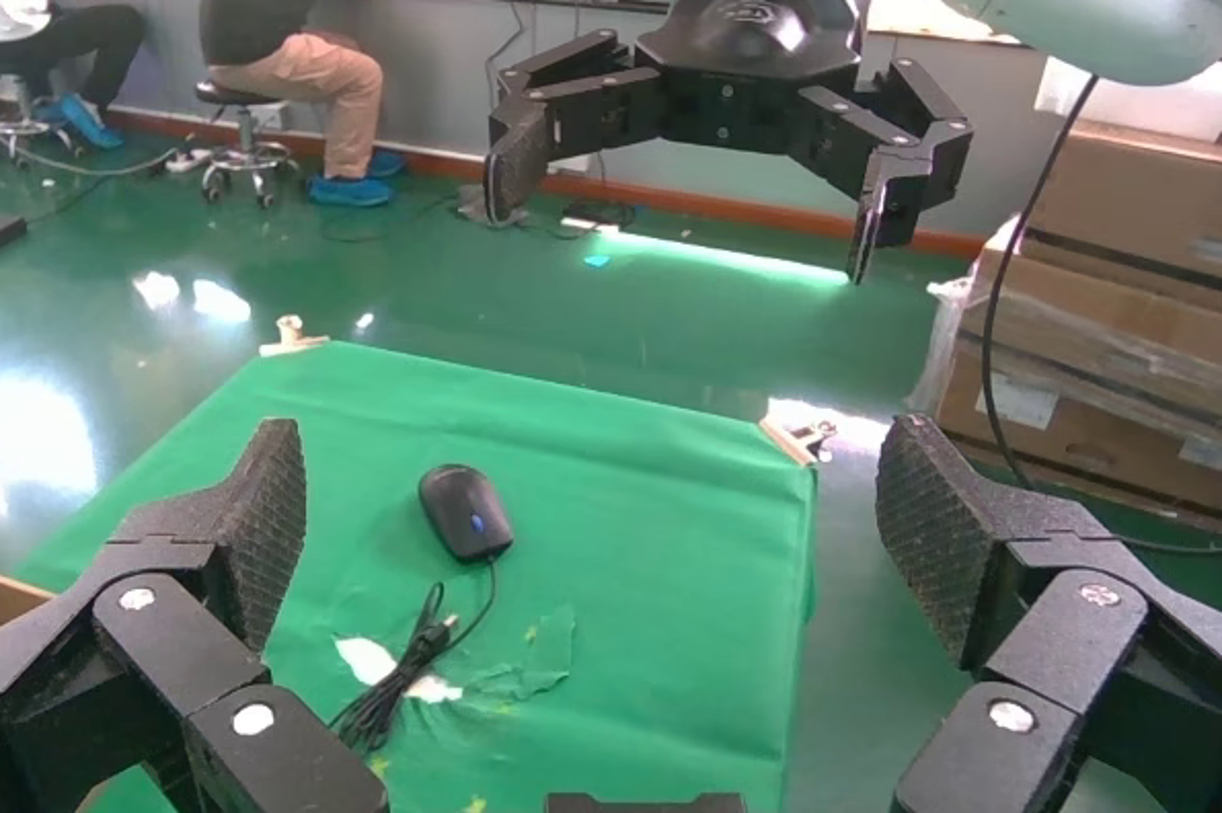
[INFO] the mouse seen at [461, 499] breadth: 5.5 centimeters
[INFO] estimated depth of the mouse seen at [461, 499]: 73.2 centimeters
